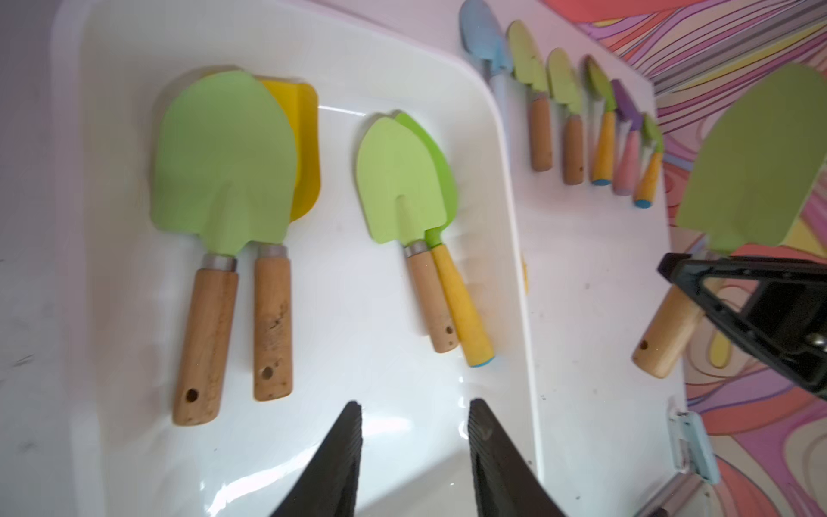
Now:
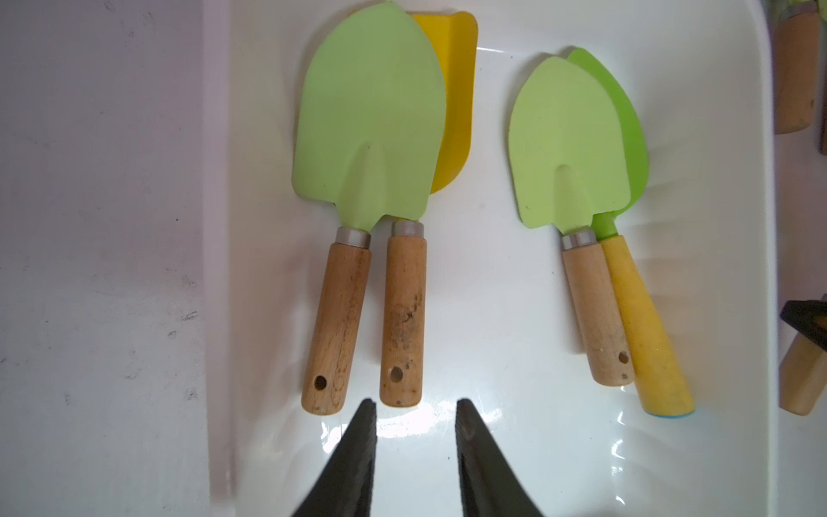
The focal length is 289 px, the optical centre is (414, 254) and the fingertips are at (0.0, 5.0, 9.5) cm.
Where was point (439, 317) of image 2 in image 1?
[306, 320]
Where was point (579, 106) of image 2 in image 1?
[406, 153]
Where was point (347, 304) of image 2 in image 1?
[216, 320]
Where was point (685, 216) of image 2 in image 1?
[479, 228]
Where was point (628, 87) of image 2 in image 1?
[439, 140]
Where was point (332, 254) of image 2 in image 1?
[198, 278]
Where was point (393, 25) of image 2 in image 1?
[245, 89]
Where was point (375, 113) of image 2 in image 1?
[233, 157]
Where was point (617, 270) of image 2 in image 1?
[442, 269]
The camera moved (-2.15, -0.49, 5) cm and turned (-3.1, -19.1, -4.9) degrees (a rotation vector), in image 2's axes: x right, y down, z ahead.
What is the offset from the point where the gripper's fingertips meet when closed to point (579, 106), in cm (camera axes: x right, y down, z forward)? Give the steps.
In image 1: (406, 153)
Lens distortion: small
With the camera's turn undone = (406, 153) rotated by (3.1, 19.1, 4.9) degrees = (516, 133)
Parallax in x = 516 - 579 = -63 px
Pixels from centre = 516 - 414 = 102 px
Depth = (focal length * move right - pixels from centre * move ahead) / parallax = (289 * (-2.15) - 102 * 5) / (-63) = (-621.35 - 510) / (-63) = -1131.35 / (-63) = 18.0 cm
Right of the camera ~ 10.3 cm
Down from the camera ~ -8.6 cm
From the fingertips = (right, down, depth) - fingertips = (10.3, -8.6, 18.0) - (0.0, 5.0, 9.5) = (10.3, -13.6, 8.5) cm
Between the fingers? no
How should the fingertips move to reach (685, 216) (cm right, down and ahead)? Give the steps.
In image 1: (479, 228)
Lens distortion: small
With the camera's turn undone = (479, 228) rotated by (3.1, 19.1, 4.9) degrees = (597, 218)
Parallax in x = 597 - 685 = -88 px
Pixels from centre = 597 - 414 = 183 px
Depth = (focal length * move right - pixels from centre * move ahead) / parallax = (289 * (-2.15) - 183 * 5) / (-88) = (-621.35 - 915) / (-88) = -1536.35 / (-88) = 17.5 cm
Right of the camera = (x - centre x) * depth / focal length = (685 - 414) * 17.5 / 289 = 16.4 cm
Down from the camera = (y - centre y) * depth / focal length = (216 - 254) * 17.5 / 289 = -2.3 cm
From the fingertips = (right, down, depth) - fingertips = (16.4, -2.3, 17.5) - (0.0, 5.0, 9.5) = (16.4, -7.3, 8.0) cm
Between the fingers? no
